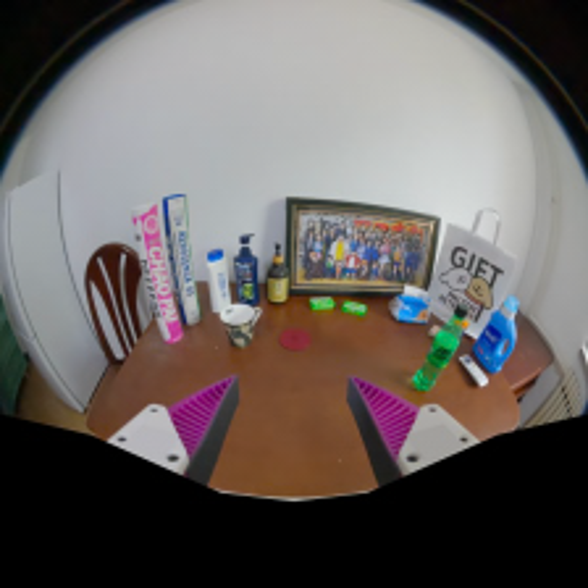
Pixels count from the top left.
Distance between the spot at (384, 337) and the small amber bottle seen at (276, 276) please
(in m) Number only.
0.397
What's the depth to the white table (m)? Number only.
white table not found
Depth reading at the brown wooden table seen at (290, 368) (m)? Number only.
0.560
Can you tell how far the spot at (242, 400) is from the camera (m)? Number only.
0.468
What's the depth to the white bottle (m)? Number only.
0.695
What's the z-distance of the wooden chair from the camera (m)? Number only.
0.750
